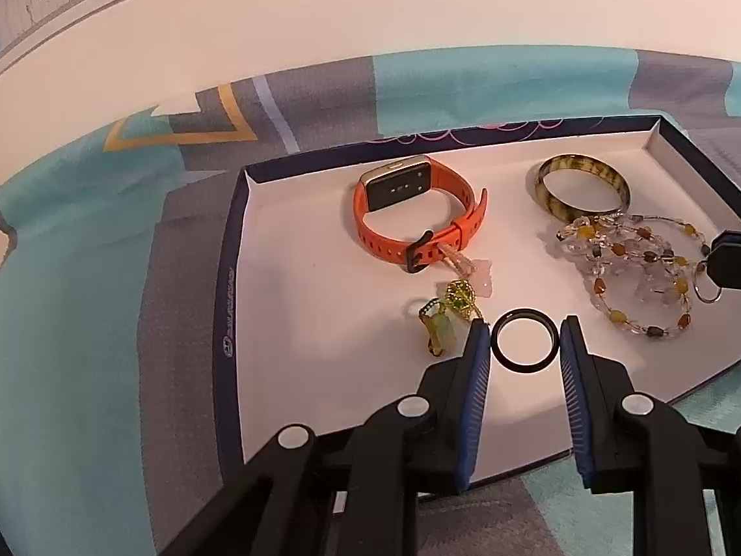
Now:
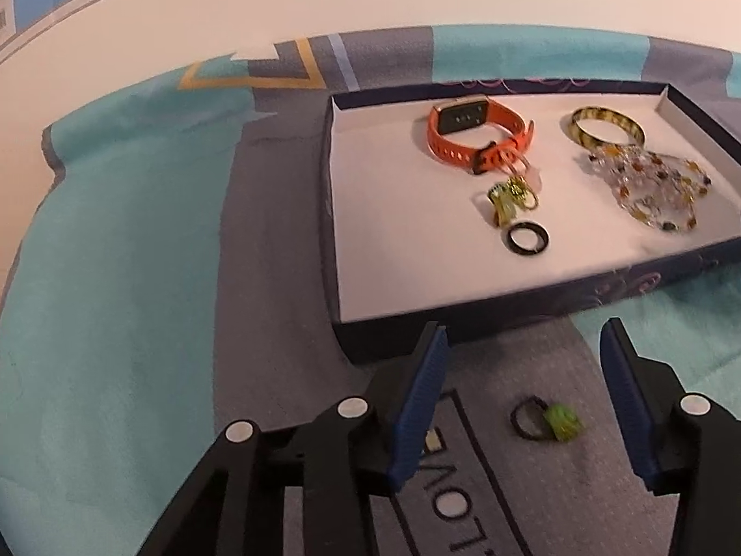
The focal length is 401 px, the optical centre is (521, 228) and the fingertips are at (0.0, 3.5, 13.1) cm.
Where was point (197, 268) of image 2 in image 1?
[120, 389]
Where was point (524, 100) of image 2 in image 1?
[480, 153]
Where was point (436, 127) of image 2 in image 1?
[363, 208]
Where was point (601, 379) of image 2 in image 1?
[555, 547]
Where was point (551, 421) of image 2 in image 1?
out of view
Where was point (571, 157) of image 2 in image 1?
[535, 232]
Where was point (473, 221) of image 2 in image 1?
[402, 347]
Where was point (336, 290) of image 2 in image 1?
[237, 438]
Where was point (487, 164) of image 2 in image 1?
[425, 259]
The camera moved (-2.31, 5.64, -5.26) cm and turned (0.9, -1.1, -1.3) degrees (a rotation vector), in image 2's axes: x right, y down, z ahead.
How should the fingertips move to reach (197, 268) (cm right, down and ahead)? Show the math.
Match in image 1: (120, 389)
Lens distortion: too large to triangulate
Depth by eye ≈ 16.1 cm
Right of the camera ≈ -17.3 cm
Down from the camera ≈ 2.1 cm
Offset = (right, down, depth) - fingertips = (-17.3, 2.1, 16.1) - (0.0, 3.5, 13.1) = (-17.3, -1.4, 3.0) cm
Between the fingers? no
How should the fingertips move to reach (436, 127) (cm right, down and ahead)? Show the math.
Match in image 1: (363, 208)
Lens distortion: small
With the camera's turn undone = (363, 208) rotated by (-0.9, 1.1, 1.3) degrees = (372, 211)
Disparity in y = 211 - 127 = 84 px
Pixels from centre = 211 - 228 = -17 px
Depth = (focal length · move down - pixels from centre · move ahead) / disparity = (401 · 5.64 - (-17) · (-5.26)) / 84 = (2261.64 - 89.42) / 84 = 2172.22 / 84 = 25.9 cm
Right of the camera ≈ -5.7 cm
Down from the camera ≈ -6.7 cm
Offset = (right, down, depth) - fingertips = (-5.7, -6.7, 25.9) - (0.0, 3.5, 13.1) = (-5.7, -10.2, 12.8) cm
Between the fingers? no
